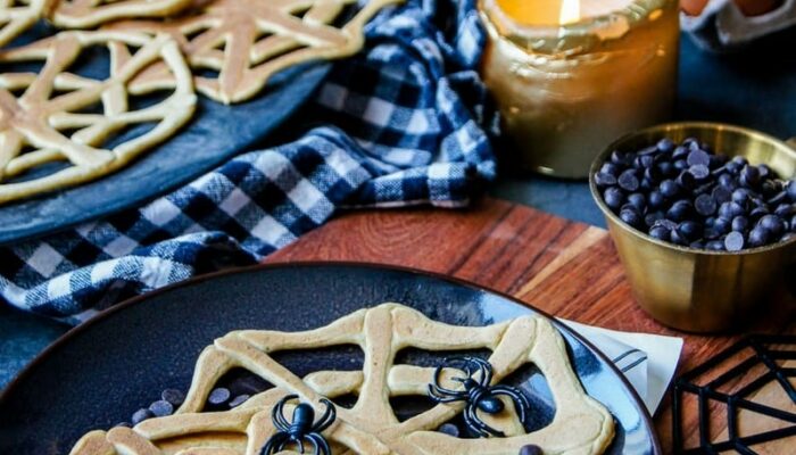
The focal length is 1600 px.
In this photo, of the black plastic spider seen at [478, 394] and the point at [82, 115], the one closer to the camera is the black plastic spider seen at [478, 394].
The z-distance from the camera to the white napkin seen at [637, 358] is sixty-six centimetres.
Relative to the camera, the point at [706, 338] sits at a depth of sixty-nine centimetres.
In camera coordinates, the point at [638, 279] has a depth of sixty-nine centimetres.
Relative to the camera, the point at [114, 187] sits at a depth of seventy-five centimetres.
